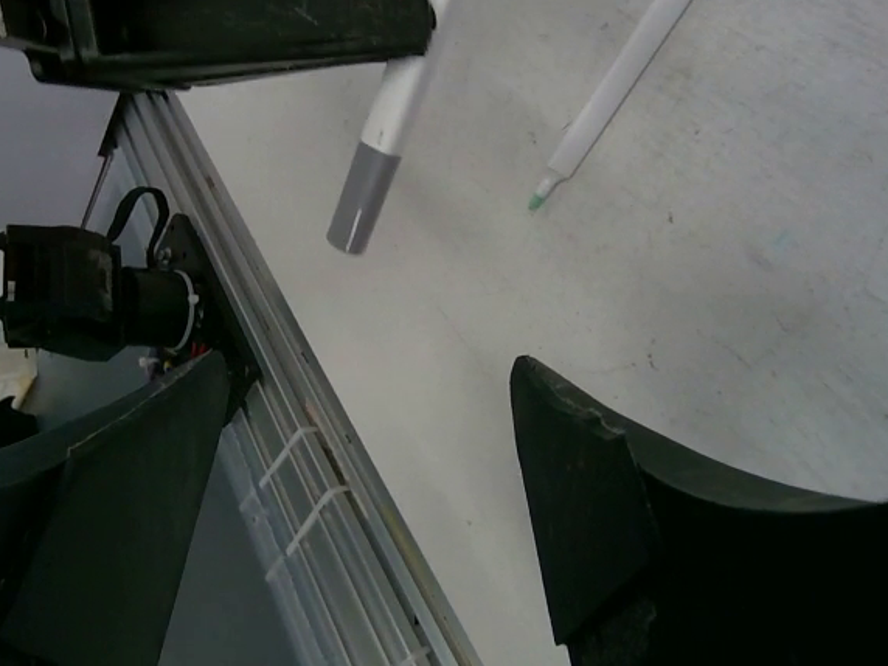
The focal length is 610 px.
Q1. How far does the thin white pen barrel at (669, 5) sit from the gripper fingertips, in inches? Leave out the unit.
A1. 7.8

